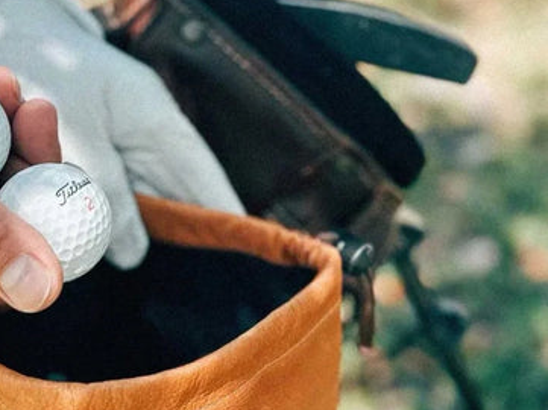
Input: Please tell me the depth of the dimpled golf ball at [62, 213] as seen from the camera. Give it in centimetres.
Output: 52.3 centimetres
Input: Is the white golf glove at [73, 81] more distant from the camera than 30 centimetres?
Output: yes
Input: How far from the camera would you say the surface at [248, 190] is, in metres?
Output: 0.622 metres
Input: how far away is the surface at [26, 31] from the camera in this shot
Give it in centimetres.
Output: 59.3 centimetres
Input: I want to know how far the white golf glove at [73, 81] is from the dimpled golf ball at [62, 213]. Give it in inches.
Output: 3.3 inches
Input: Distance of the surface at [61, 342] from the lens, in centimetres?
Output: 58.5 centimetres
